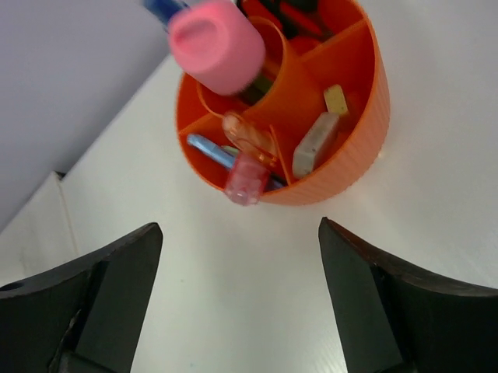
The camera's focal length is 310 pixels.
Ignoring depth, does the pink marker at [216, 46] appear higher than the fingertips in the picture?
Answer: yes
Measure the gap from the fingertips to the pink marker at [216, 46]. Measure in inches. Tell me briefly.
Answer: approx 3.4 in
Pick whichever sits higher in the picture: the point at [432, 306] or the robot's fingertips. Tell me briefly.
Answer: In the picture, the robot's fingertips appear higher than the point at [432, 306].
